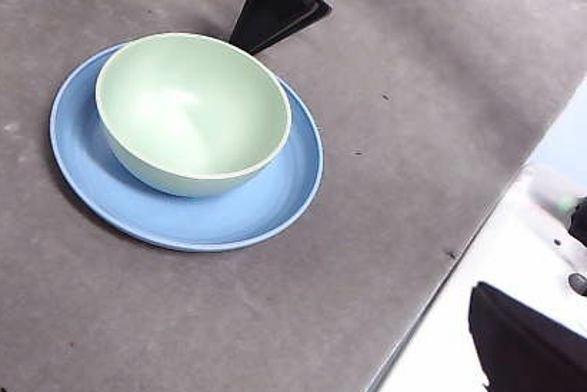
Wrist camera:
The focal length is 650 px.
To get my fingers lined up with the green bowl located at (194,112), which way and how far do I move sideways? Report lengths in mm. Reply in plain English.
The lateral move that lines the hand up with the green bowl located at (194,112) is 31 mm to the left.
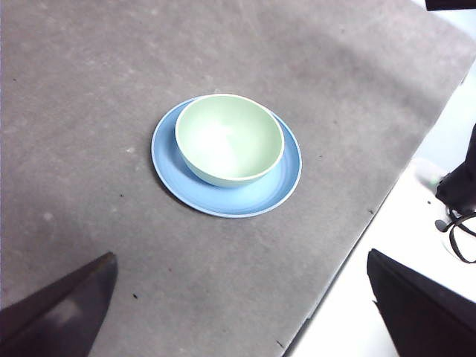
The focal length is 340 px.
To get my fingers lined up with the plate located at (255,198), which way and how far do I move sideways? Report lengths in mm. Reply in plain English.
The lateral move that lines the hand up with the plate located at (255,198) is 14 mm to the right.
